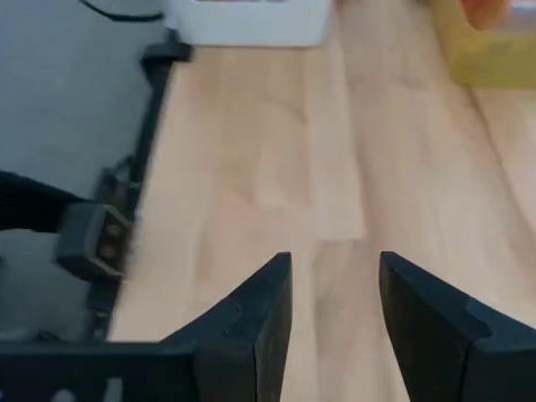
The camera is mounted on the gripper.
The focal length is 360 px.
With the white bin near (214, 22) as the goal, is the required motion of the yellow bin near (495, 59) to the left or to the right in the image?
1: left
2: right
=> 1
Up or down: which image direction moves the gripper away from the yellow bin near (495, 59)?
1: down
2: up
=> 1
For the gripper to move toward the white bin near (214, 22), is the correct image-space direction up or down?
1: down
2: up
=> 2
